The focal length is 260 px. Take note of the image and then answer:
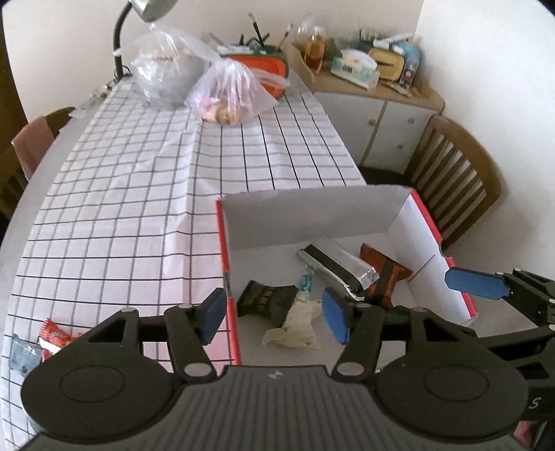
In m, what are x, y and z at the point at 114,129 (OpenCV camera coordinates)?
(-0.412, -0.261, 0.535)

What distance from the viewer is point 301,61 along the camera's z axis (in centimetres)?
72.5

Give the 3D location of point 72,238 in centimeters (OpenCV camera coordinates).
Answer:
(-34.8, 1.1, 34.5)

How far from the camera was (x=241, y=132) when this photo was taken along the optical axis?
552 mm

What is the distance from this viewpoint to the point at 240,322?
30.8 cm

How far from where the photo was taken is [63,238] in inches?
13.46

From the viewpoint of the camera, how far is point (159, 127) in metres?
0.544

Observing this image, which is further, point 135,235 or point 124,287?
point 135,235

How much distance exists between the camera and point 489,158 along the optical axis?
0.634 metres

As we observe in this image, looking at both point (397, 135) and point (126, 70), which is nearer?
point (126, 70)

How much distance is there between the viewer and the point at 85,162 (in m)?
0.456

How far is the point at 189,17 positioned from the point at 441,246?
1027mm

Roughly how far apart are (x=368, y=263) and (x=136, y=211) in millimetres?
368

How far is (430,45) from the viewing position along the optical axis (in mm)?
758

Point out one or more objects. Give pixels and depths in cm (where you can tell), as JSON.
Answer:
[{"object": "brown packet", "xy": [385, 274], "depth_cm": 31.7}, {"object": "cream wrapper", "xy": [295, 330], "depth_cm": 27.0}, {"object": "black packet", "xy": [267, 298], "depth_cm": 28.5}, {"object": "red snack packet", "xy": [52, 338]}, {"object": "small blue candy", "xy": [306, 279], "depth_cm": 33.7}, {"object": "silver packet", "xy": [336, 267], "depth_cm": 32.0}]

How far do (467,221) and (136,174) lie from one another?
0.978 metres

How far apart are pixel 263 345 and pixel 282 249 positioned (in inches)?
5.64

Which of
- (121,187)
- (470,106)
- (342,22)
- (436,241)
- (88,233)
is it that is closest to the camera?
(436,241)
